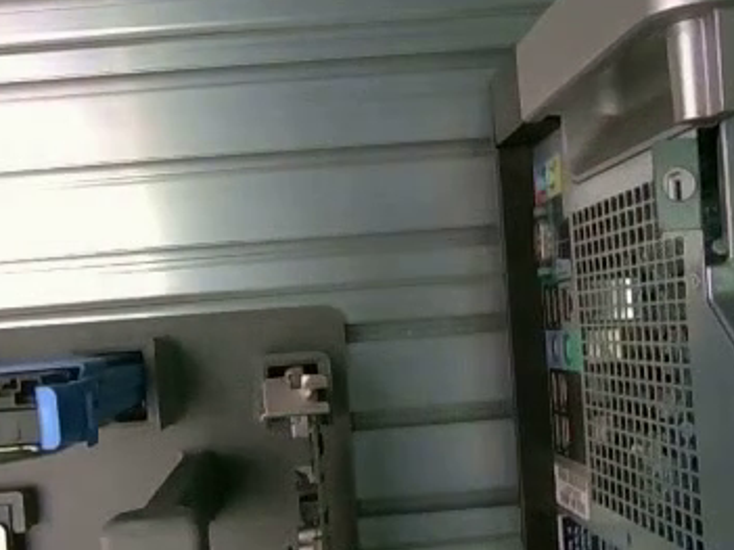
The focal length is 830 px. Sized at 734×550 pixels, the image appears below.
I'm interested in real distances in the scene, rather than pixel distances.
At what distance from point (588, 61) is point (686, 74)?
43 mm

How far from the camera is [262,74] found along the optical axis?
1.238 feet

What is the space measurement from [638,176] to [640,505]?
10.8 centimetres

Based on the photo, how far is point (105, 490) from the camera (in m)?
0.35

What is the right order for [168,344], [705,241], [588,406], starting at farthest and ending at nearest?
[168,344]
[588,406]
[705,241]

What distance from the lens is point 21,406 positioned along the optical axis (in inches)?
8.18

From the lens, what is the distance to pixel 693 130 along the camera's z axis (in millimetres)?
233

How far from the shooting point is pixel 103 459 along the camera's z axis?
35.3cm

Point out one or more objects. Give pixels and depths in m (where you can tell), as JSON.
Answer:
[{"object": "gpu", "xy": [304, 490]}, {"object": "case", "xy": [655, 364], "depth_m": 0.262}, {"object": "tray", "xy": [218, 364], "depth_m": 0.362}]

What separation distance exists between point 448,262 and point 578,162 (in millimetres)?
81

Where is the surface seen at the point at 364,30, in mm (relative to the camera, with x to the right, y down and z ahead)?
(-2, -109, 382)

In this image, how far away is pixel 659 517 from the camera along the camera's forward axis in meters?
0.26

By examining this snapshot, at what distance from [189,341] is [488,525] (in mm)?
160

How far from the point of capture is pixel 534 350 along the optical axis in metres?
0.36

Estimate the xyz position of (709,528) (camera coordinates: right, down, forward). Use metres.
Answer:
(0.096, 0.071, 0.233)

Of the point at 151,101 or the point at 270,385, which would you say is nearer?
the point at 270,385

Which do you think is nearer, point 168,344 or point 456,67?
point 168,344

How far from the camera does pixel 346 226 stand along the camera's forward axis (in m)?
0.38
